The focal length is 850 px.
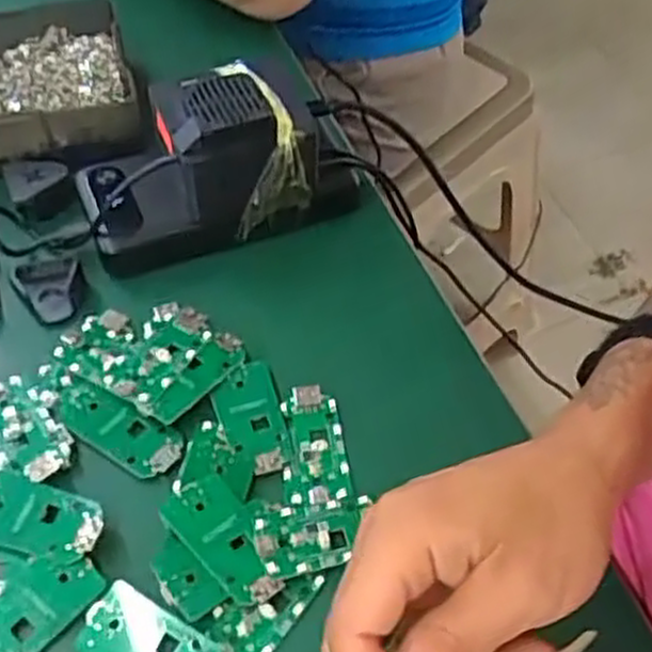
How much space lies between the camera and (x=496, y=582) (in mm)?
269

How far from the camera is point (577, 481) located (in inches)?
11.32

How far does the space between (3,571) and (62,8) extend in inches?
14.83

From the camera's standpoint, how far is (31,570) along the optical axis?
0.376 meters

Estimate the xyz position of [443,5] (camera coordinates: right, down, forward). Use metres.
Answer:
(0.106, -0.289, 0.771)

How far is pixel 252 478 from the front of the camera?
0.406 m

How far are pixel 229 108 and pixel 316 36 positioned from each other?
0.313 m

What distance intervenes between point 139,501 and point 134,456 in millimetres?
25

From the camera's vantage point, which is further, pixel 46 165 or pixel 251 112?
pixel 46 165

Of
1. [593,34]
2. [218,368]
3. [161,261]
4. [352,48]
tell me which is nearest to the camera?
[218,368]

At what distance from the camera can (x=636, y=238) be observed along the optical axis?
4.760 feet

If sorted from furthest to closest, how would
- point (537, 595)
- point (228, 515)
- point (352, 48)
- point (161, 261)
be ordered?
point (352, 48) → point (161, 261) → point (228, 515) → point (537, 595)

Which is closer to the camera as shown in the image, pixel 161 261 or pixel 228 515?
pixel 228 515

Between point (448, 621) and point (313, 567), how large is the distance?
119 mm

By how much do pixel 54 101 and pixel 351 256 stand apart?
0.717ft

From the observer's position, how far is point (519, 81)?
96.6 cm

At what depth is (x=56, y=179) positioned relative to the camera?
506 mm

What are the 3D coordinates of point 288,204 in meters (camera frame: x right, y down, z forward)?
(-0.021, -0.070, 0.494)

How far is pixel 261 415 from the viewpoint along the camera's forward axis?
16.83 inches

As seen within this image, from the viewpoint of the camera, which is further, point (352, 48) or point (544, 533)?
point (352, 48)

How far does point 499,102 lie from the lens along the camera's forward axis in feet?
3.140

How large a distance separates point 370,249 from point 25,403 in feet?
0.691

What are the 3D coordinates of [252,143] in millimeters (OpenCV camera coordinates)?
(-38, -96, 451)
